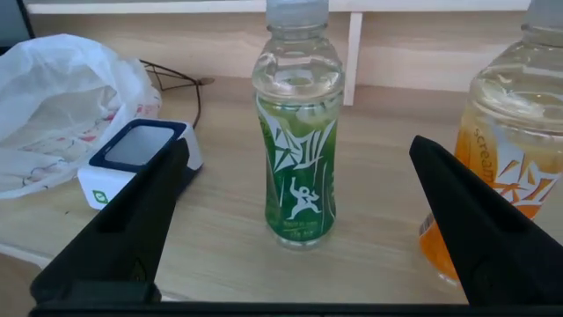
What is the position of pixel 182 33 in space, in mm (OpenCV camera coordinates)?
(-220, -280, 639)

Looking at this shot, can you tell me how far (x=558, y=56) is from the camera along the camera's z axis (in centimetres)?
14.5

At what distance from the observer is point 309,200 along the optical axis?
0.24m

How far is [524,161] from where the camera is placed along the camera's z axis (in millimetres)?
159

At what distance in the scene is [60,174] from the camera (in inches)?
15.29

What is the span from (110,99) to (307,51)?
0.48 meters

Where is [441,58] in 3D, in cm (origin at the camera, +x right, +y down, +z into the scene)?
(27.9, -17.3, 49.6)

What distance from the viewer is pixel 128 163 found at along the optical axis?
32.0 cm

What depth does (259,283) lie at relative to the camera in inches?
10.66

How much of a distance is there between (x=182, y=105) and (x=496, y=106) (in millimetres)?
562

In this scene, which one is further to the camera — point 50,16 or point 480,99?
point 50,16

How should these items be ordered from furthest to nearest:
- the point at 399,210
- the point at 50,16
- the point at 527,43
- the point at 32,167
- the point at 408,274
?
the point at 50,16 > the point at 32,167 > the point at 399,210 > the point at 408,274 > the point at 527,43

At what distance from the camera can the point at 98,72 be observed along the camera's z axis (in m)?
0.49

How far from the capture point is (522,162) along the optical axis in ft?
0.52

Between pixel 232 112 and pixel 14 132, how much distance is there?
0.39m

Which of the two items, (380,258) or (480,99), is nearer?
(480,99)

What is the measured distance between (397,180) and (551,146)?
0.23 meters

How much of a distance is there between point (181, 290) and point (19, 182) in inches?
12.95

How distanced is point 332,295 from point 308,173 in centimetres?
11.9

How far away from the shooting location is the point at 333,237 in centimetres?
30.7

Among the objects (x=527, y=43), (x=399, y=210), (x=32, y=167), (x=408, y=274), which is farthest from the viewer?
(x=32, y=167)

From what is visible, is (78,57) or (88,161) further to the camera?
(78,57)

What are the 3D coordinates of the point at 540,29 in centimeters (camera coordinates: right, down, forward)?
(13.4, -6.6, 14.7)
